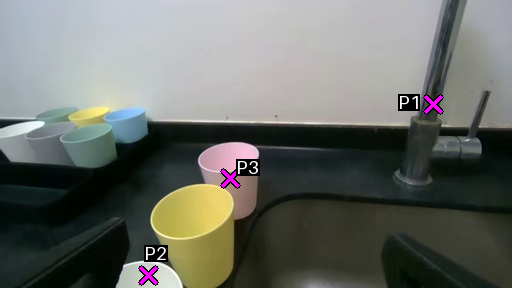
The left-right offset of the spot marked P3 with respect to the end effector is 3.1 centimeters to the left.
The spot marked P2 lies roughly 21.8 centimeters from the fingertips.
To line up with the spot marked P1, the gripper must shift right.
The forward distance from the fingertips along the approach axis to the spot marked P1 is 25.6 centimeters.
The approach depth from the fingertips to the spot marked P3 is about 17.7 centimeters.
